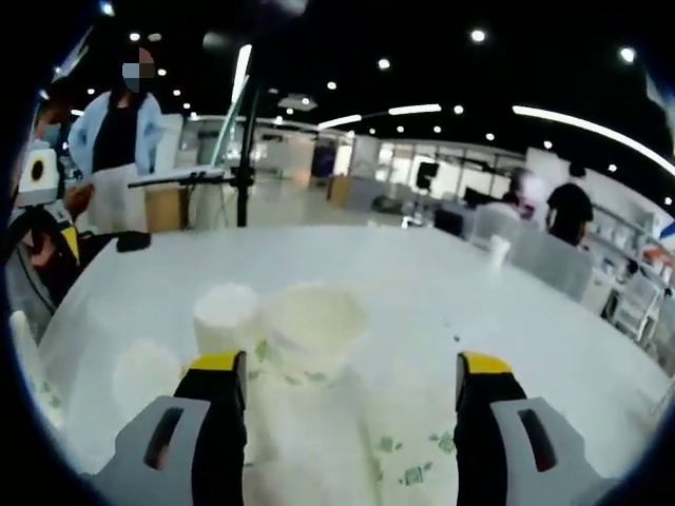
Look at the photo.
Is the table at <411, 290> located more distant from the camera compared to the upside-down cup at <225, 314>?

yes

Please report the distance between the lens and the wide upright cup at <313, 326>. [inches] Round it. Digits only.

6

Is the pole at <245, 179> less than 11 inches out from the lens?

no

